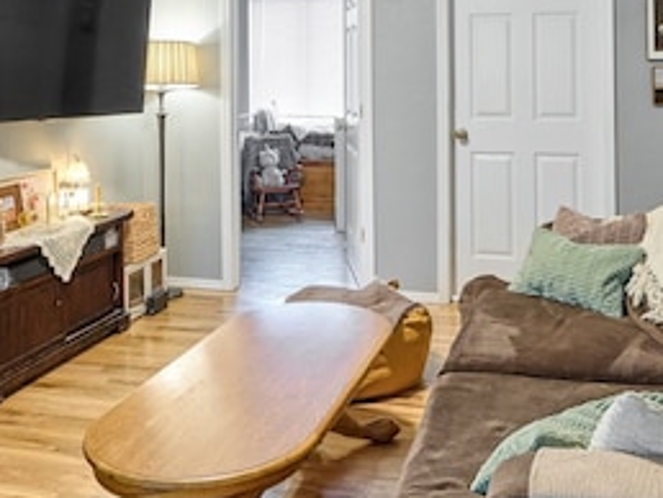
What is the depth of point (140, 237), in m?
5.180
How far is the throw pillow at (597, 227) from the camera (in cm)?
366.6
